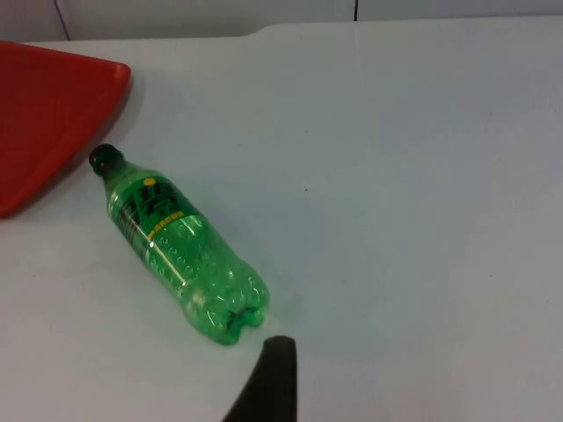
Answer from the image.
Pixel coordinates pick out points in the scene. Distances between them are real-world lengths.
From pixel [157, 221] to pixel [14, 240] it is 16.3cm.
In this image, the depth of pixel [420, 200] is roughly 51.5cm.
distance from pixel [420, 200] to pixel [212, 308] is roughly 23.2cm
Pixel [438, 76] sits 63.8cm from the camera.
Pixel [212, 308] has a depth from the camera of 40.6cm.
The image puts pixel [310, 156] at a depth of 56.1cm.
